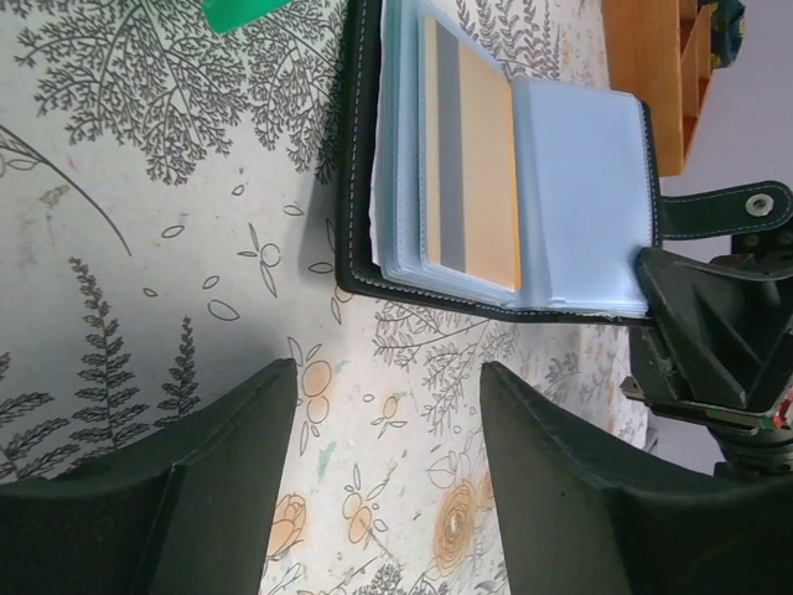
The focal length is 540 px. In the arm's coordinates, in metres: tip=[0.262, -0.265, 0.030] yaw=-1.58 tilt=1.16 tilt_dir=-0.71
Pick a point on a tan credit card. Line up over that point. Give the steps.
Tan credit card: at (467, 102)
Going straight down, the gripper lands at: (319, 359)
Offset right in the picture ~ 0.055 m
Offset up in the picture ~ 0.086 m
Picture right, in the arm's axes = (cos(yaw), sin(yaw)) = (cos(-1.58), sin(-1.58)) = (-0.009, -1.000)
Picture up, in the arm's axes = (-sin(yaw), cos(yaw)) = (1.000, -0.009)
Move = offset right * picture right + offset up * picture up = 0.055 * (-0.009, -1.000) + 0.086 * (1.000, -0.009) = (0.086, -0.056) m
New position = tip + move = (0.262, -0.265) + (0.086, -0.056) = (0.348, -0.321) m
Length of the move = sqrt(0.086**2 + (-0.056)**2) = 0.103 m
Already lined up (within 0.02 m)? 0.103 >= 0.02, so no
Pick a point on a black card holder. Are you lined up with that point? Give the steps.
Black card holder: at (752, 207)
Going straight down, the gripper lands at: (319, 359)
Offset right in the picture ~ 0.148 m
Offset up in the picture ~ 0.051 m
Picture right, in the arm's axes = (cos(yaw), sin(yaw)) = (cos(-1.58), sin(-1.58)) = (-0.009, -1.000)
Picture up, in the arm's axes = (-sin(yaw), cos(yaw)) = (1.000, -0.009)
Move = offset right * picture right + offset up * picture up = 0.148 * (-0.009, -1.000) + 0.051 * (1.000, -0.009) = (0.050, -0.148) m
New position = tip + move = (0.262, -0.265) + (0.050, -0.148) = (0.312, -0.413) m
Length of the move = sqrt(0.050**2 + (-0.148)**2) = 0.156 m
Lined up (within 0.02 m)? 0.156 >= 0.02, so no
